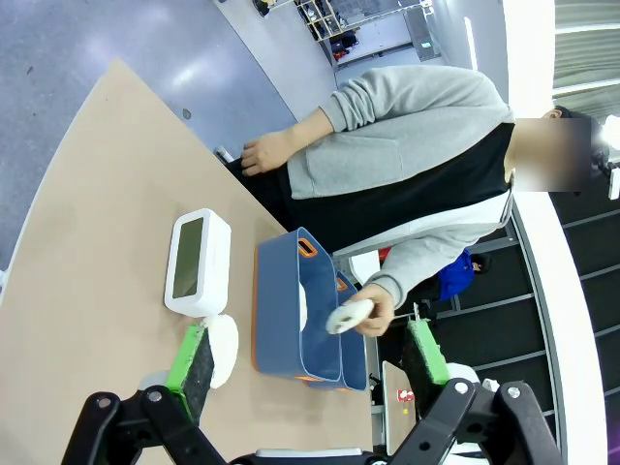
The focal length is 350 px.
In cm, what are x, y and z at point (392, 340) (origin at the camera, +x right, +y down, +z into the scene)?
(120.7, 148.7, 484.9)

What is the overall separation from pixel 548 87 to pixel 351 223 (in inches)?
128.07

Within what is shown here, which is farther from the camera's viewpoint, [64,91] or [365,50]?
[365,50]

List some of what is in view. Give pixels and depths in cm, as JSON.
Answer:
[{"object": "clock", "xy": [196, 263], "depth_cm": 41.6}]

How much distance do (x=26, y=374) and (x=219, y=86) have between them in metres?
2.453

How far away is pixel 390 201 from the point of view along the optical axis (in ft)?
2.559

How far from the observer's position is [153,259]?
0.419m

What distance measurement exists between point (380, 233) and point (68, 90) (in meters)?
1.322

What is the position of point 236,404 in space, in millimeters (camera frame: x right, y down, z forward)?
(-114, 261, 502)

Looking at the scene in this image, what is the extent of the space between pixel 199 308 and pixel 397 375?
218.1cm

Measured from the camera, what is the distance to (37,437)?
0.691 feet

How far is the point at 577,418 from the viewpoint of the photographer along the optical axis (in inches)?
116.32

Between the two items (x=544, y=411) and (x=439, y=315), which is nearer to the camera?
(x=544, y=411)

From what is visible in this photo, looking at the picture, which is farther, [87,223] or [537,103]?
[537,103]

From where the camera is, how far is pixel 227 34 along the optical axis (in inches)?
101.51

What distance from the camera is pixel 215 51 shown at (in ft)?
7.687

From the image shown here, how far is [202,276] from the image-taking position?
403 millimetres

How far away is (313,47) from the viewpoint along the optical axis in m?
4.787
